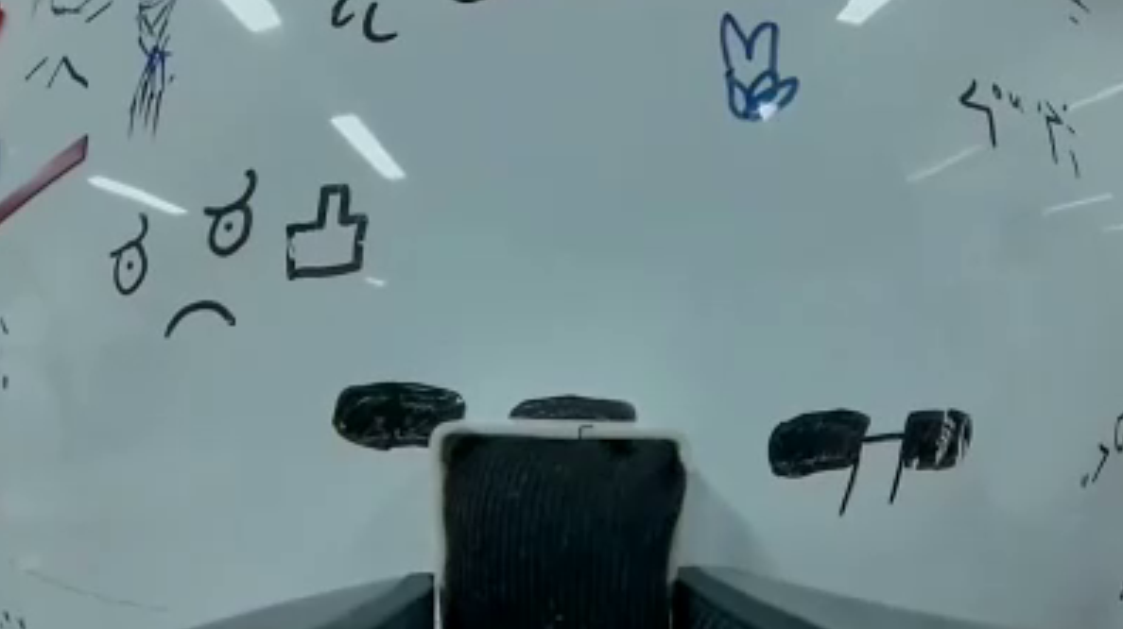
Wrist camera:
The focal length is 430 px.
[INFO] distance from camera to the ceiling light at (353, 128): 10.5 cm
